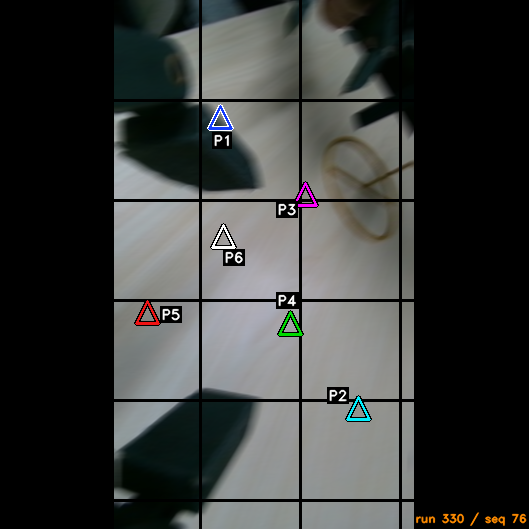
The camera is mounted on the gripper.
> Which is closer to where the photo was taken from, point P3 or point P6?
Point P6
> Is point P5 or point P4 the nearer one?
Point P5
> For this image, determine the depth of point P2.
27.1 centimeters
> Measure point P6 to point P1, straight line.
12.5 centimeters
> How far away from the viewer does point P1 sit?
26.5 centimeters
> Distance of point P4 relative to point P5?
12.6 centimeters
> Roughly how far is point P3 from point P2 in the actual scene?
23.4 centimeters
